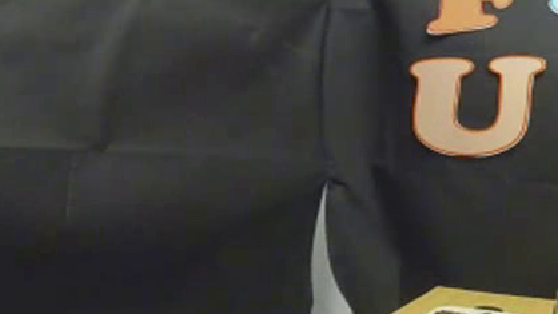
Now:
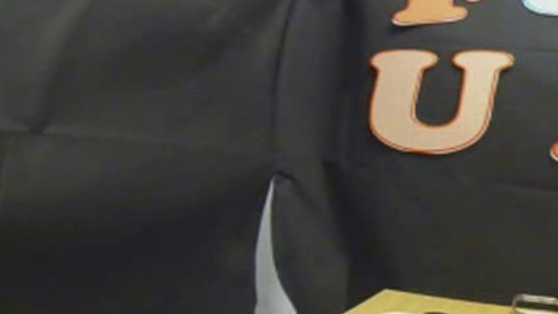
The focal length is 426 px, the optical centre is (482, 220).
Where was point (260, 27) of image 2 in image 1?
[301, 41]
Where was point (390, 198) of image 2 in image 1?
[438, 200]
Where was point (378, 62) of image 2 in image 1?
[417, 70]
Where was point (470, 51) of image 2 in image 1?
[504, 57]
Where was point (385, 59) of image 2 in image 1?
[423, 68]
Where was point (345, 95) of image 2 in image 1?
[388, 104]
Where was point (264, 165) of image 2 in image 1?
[316, 172]
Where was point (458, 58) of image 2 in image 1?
[493, 64]
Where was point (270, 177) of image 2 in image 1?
[322, 183]
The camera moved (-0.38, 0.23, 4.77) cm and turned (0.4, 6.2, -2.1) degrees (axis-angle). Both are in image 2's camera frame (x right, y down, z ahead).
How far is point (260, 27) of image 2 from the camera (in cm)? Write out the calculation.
Match in image 1: (301, 41)
Lens distortion: too large to triangulate
Estimated depth ≈ 94.3 cm
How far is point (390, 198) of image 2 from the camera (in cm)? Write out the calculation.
Match in image 1: (438, 200)
Lens distortion: small
Without the rotation = (438, 200) rotated by (-0.4, -6.2, 2.1) degrees = (391, 200)
Parallax in y = 200 − 198 = 2 px, too small to triangulate
Estimated depth ≈ 94.5 cm
